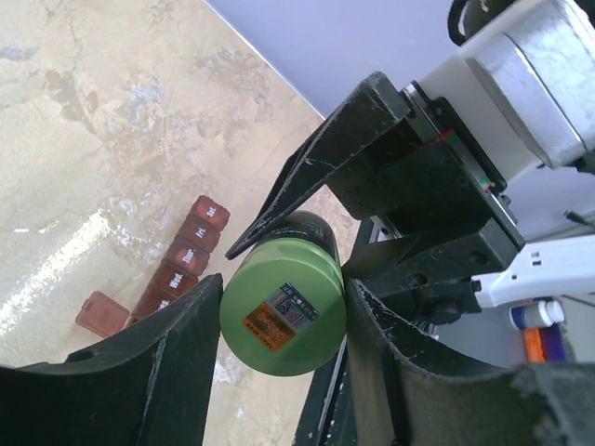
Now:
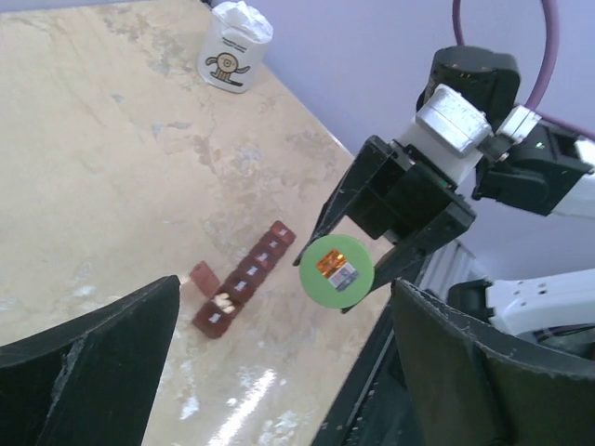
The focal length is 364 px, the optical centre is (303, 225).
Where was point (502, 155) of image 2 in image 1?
moved
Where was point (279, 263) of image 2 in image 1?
[211, 257]
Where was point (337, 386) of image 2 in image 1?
[303, 393]
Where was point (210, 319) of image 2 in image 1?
hidden
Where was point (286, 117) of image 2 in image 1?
[193, 29]
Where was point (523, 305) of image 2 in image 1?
[514, 278]
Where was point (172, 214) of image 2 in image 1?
[31, 214]
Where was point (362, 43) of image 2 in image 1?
out of view
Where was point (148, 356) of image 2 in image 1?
on the gripper
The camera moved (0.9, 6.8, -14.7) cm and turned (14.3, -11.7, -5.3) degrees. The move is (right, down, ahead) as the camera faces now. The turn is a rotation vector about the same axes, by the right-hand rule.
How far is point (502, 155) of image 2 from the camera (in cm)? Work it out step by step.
Match in image 1: it moved, so can't triangulate
Depth by eye ≈ 22.4 cm
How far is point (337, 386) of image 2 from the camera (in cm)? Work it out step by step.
Match in image 1: (303, 393)
Lens distortion: small
With the camera's turn undone = (303, 393) rotated by (-14.3, 11.7, 5.3) degrees = (362, 528)
Shift in y = 528 - 386 = 142 px
Pixels from centre = 528 - 225 = 303 px
Depth = (focal length * move down - pixels from centre * move ahead) / shift = (364 * 6.8 - 303 * (-14.7)) / 142 = (2475.2 - (-4454.1)) / 142 = 6929.3 / 142 = 48.8 cm
